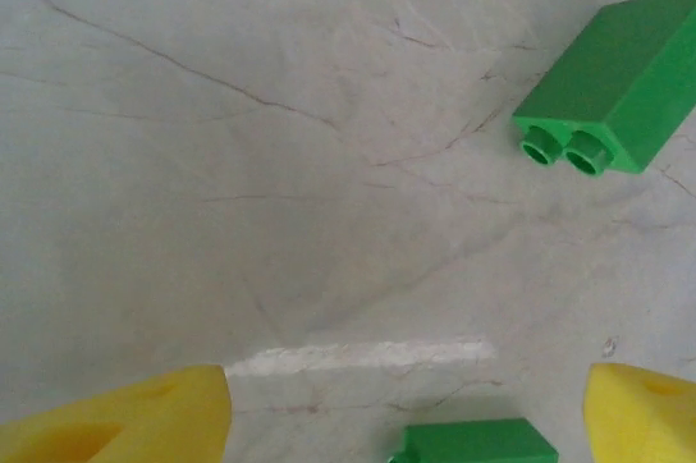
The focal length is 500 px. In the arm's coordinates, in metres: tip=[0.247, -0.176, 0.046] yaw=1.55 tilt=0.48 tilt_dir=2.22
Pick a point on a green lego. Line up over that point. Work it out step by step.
Green lego: pixel (612, 100)
Going straight down, the gripper lands at: (359, 331)
Error right in the picture: about 0.042 m
Error up in the picture: about 0.053 m
Picture right, in the arm's axes = (cos(yaw), sin(yaw)) = (cos(1.55), sin(1.55)) = (0.021, 1.000)
Picture up, in the arm's axes = (-sin(yaw), cos(yaw)) = (-1.000, 0.021)
Move = error right * picture right + error up * picture up = 0.042 * (0.021, 1.000) + 0.053 * (-1.000, 0.021) = (-0.052, 0.043) m
New position = tip + move = (0.247, -0.176) + (-0.052, 0.043) = (0.195, -0.133) m
Length of the move = sqrt((-0.052)^2 + 0.043^2) = 0.067 m
Lined up before the move (within 0.02 m)? 0.067 >= 0.02, so no
